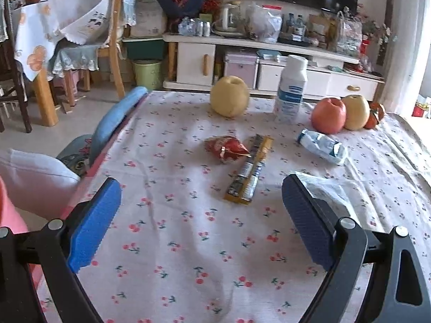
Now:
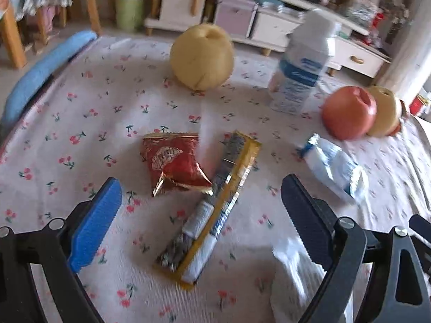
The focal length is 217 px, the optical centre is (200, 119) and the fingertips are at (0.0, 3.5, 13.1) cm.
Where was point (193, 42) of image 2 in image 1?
[224, 86]
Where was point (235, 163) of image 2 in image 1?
[259, 146]
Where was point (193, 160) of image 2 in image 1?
[238, 142]
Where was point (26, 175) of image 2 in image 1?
[130, 164]
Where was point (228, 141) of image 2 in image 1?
[254, 139]
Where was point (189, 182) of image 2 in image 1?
[238, 152]
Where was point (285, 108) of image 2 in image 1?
[285, 120]
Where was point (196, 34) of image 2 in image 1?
[225, 82]
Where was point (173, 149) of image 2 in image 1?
[226, 138]
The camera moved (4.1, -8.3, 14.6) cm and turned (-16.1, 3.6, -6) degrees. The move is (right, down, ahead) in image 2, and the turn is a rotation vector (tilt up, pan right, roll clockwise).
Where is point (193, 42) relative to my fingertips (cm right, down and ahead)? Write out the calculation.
In image 1: (224, 86)
Lens distortion: small
Without the rotation = (224, 86) rotated by (16.1, -3.6, 6) degrees = (219, 22)
Shift in x = 219 - 193 = 26 px
Pixels from centre = 219 - 200 = 19 px
Depth = (focal length * move right - pixels from centre * move ahead) / shift = (217 * 4.1 - 19 * 14.6) / 26 = (889.7 - 277.4) / 26 = 612.3 / 26 = 23.5 cm
Right of the camera ~ -0.8 cm
Down from the camera ~ -8.9 cm
From the fingertips = (right, down, depth) - fingertips = (-0.8, -8.9, 23.5) - (0.0, 3.5, 13.1) = (-0.8, -12.4, 10.4) cm
If I closed now, would that point be between the fingertips? no
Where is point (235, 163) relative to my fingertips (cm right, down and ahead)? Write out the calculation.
In image 1: (259, 146)
Lens distortion: small
Without the rotation = (259, 146) rotated by (16.1, -3.6, 6) degrees = (245, 90)
Shift in y = 90 - 163 = -73 px
Pixels from centre = 90 - 119 = -29 px
Depth = (focal length * move down - pixels from centre * move ahead) / shift = (217 * (-8.3) - (-29) * 14.6) / (-73) = (-1801.1 - (-423.4)) / (-73) = -1377.7 / (-73) = 18.9 cm
Right of the camera = (x - centre x) * depth / focal length = (235 - 200) * 18.9 / 217 = 3.0 cm
Down from the camera = (y - centre y) * depth / focal length = (163 - 119) * 18.9 / 217 = 3.8 cm
From the fingertips = (right, down, depth) - fingertips = (3.0, 3.8, 18.9) - (0.0, 3.5, 13.1) = (3.0, 0.3, 5.8) cm
If I closed now, would that point be between the fingertips? no
